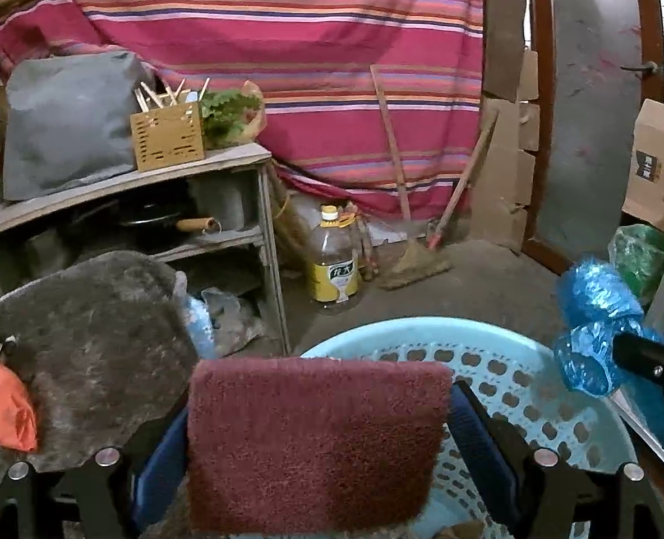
Tell me the distance between the basket at (600, 433) and the spot at (373, 296). Roughly 1025 mm in a straight line.
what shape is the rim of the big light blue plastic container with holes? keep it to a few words round
How much more distant than the spot at (492, 449) is the spot at (264, 19)? Around 795 mm, I think.
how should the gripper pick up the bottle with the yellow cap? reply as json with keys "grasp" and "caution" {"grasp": "close around the body or neck from the side and keep it upright", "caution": "don't squeeze too hard, the plastic could dent, and watch for the things leaning close by"}
The basket at (600, 433) — depth? 166 mm or so.
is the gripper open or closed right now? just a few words closed on a reddish cloth
